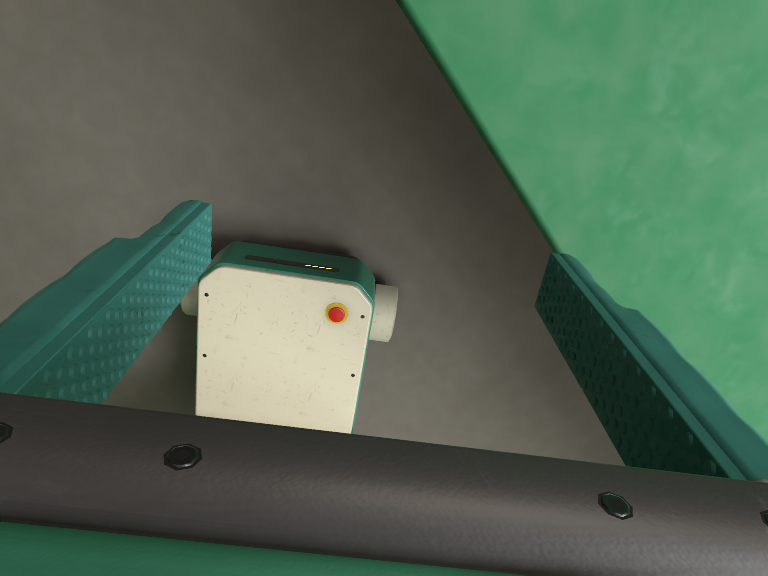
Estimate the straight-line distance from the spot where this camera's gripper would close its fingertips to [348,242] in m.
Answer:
1.065

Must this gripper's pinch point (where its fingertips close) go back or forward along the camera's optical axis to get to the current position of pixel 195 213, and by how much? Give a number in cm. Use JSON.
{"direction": "back", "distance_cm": 2.3}

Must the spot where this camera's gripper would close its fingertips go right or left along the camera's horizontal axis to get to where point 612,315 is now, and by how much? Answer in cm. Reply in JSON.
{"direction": "right", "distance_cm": 6.9}

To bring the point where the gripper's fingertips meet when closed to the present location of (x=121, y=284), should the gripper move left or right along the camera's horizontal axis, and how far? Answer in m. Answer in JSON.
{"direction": "left", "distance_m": 0.063}

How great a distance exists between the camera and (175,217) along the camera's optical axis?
0.584 feet

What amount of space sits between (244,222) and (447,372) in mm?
641

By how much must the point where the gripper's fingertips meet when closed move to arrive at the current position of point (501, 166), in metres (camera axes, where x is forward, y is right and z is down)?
(0.259, 0.104, -0.094)

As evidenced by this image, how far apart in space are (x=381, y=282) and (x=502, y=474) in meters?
1.234

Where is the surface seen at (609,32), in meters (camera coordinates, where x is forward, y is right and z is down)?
(0.404, 0.170, -0.192)

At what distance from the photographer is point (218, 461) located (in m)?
0.070

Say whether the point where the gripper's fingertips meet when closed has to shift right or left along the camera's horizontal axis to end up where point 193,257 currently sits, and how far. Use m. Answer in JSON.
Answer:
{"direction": "left", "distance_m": 0.063}

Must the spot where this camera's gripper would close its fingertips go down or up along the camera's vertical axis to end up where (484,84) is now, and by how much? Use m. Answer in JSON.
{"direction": "up", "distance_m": 0.147}

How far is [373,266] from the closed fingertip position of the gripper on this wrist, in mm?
1084

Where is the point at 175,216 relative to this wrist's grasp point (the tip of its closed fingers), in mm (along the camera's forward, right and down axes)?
(-29, -68, -12)

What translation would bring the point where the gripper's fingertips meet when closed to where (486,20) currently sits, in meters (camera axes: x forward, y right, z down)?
(0.192, 0.078, -0.187)

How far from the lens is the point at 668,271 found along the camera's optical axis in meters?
0.486

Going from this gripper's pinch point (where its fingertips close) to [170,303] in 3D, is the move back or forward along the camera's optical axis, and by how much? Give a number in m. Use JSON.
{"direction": "back", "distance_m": 0.041}

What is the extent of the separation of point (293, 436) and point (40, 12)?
4.317ft

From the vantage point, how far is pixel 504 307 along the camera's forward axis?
1340 mm

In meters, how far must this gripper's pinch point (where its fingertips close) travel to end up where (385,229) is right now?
1.052
